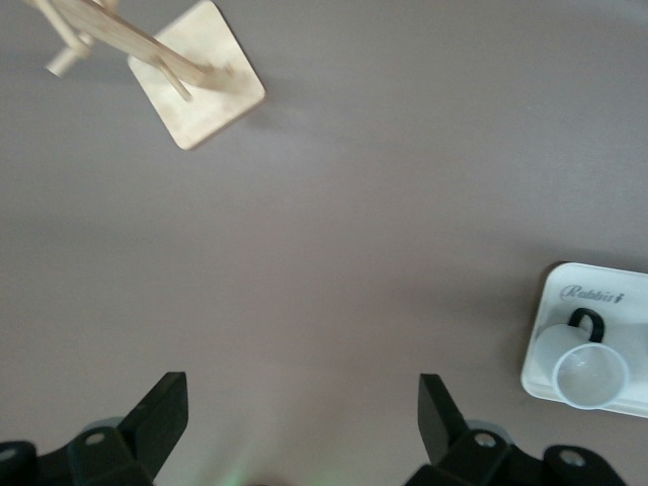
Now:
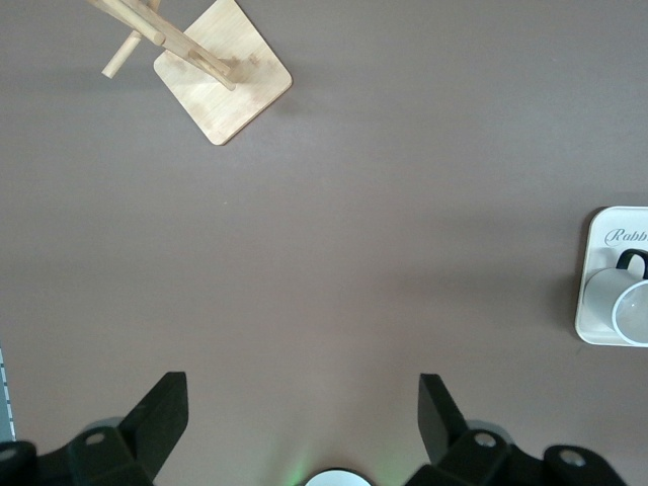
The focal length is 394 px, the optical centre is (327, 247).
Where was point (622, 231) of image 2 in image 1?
[578, 288]
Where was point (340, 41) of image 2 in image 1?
[318, 60]
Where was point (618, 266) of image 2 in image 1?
[569, 323]
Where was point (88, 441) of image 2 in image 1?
on the gripper
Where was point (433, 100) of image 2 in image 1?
[405, 132]
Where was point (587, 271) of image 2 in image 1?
[539, 323]
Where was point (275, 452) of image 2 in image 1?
[210, 462]
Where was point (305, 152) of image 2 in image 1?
[271, 167]
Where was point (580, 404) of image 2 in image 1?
hidden
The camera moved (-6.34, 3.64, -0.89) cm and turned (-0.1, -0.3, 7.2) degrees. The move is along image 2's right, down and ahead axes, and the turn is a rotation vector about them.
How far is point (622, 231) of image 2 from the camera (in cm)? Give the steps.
Same point in image 1: (578, 288)
Lens distortion: small
With the camera's turn undone = (578, 288) rotated by (0.1, 0.3, -7.2) degrees = (584, 255)
Shift in x = 584 - 622 = -38 px
Pixels from centre = 584 - 327 = 257 px
Depth = (focal length * move right - pixels from centre * move ahead) / shift = (394 * (-6.34) - 257 * (-0.89)) / (-38) = (-2497.96 - (-228.73)) / (-38) = -2269.23 / (-38) = 59.7 cm
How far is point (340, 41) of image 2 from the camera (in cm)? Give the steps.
Same point in image 1: (318, 60)
Lens distortion: small
With the camera's turn undone = (318, 60) rotated by (0.1, 0.3, -7.2) degrees = (297, 62)
Shift in x = 297 - 340 = -43 px
Pixels from centre = 297 - 327 = -30 px
Depth = (focal length * move right - pixels from centre * move ahead) / shift = (394 * (-6.34) - (-30) * (-0.89)) / (-43) = (-2497.96 - 26.7) / (-43) = -2524.66 / (-43) = 58.7 cm
